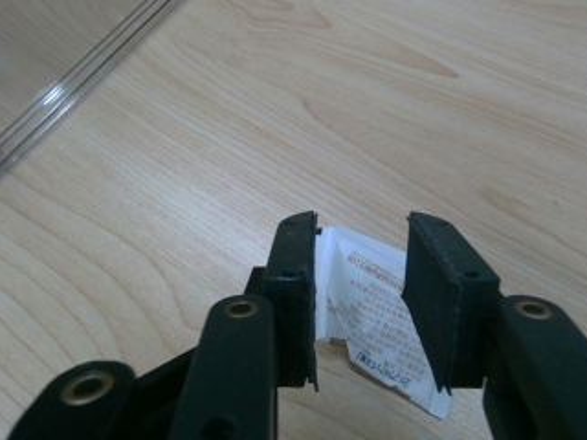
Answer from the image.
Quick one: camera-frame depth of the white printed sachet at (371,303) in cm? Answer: 13.8cm.
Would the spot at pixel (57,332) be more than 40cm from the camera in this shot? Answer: nope
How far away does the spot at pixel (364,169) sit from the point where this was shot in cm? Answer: 17.0cm, roughly.
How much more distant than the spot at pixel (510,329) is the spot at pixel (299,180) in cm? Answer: 10.9cm farther.
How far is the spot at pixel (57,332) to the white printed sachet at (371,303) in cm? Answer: Best guess: 11.8cm.
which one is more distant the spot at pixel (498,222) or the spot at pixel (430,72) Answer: That's the spot at pixel (430,72).
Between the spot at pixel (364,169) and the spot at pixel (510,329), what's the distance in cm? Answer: It comes to 11.5cm.
